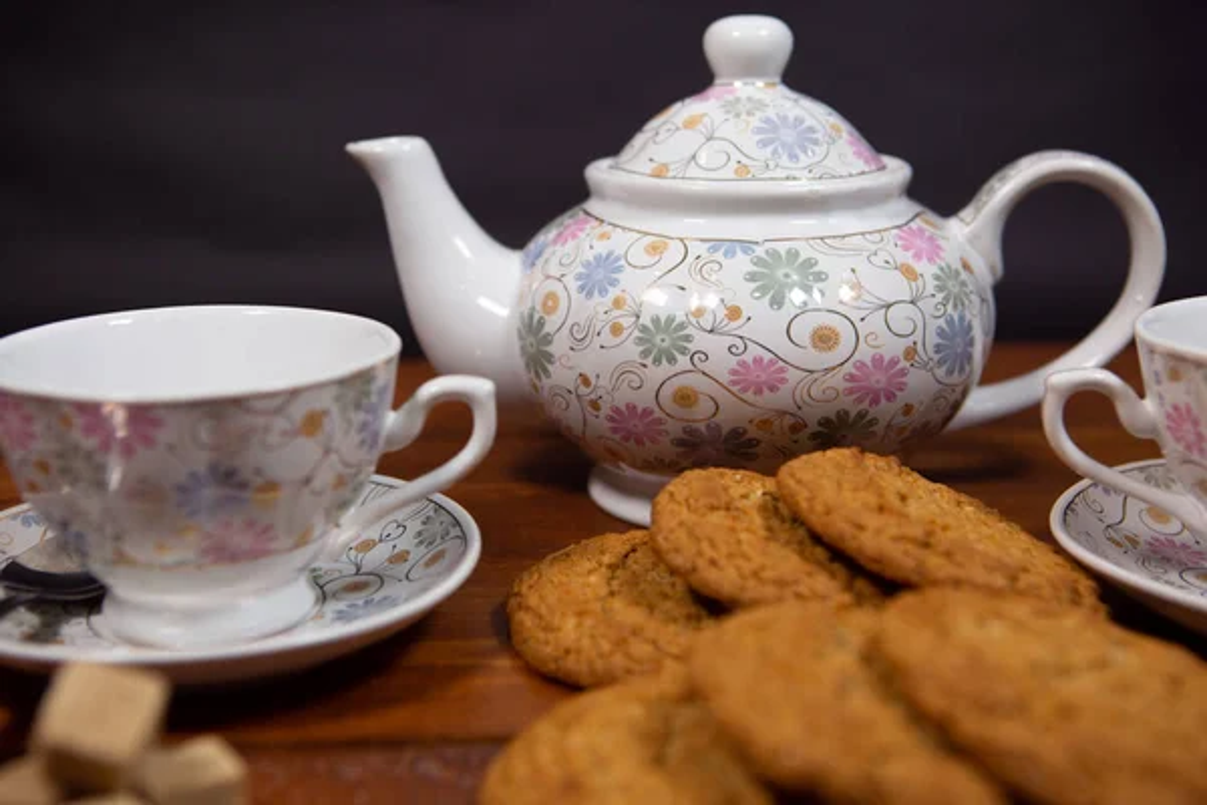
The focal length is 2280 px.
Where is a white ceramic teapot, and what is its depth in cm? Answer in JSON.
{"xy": [735, 282], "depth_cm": 61.4}
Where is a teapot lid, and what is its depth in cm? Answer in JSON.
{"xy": [749, 119], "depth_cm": 64.0}
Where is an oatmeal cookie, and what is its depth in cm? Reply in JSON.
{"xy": [922, 530], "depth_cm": 53.0}
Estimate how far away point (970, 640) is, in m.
0.476
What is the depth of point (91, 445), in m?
0.514
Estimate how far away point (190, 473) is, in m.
0.516
